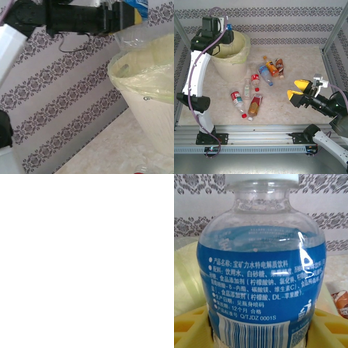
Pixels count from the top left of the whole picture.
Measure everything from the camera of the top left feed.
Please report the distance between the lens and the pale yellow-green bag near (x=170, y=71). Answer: approx. 45 centimeters
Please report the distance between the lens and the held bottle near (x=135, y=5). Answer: approx. 47 centimeters
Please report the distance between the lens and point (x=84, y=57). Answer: approx. 94 centimeters
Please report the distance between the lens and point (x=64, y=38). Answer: approx. 89 centimeters
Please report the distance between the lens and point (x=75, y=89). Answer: approx. 93 centimeters
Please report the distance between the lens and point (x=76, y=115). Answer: approx. 94 centimeters
